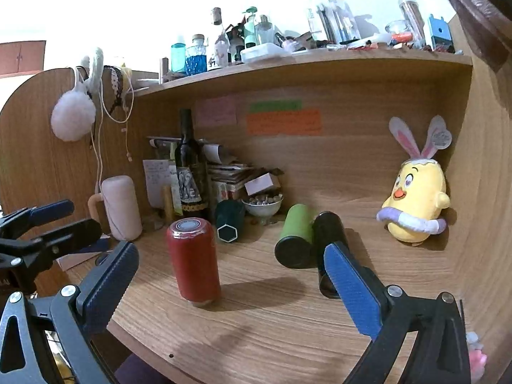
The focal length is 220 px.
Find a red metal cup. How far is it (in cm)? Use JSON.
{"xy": [191, 235], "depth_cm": 25.8}
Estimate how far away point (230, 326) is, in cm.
25.4
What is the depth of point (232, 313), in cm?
27.7
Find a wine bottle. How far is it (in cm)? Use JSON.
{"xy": [189, 159], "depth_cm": 51.7}
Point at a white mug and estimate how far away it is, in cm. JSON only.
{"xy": [118, 195], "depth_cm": 46.7}
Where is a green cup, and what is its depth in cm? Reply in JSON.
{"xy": [293, 250], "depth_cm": 35.7}
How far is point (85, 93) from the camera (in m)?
0.41
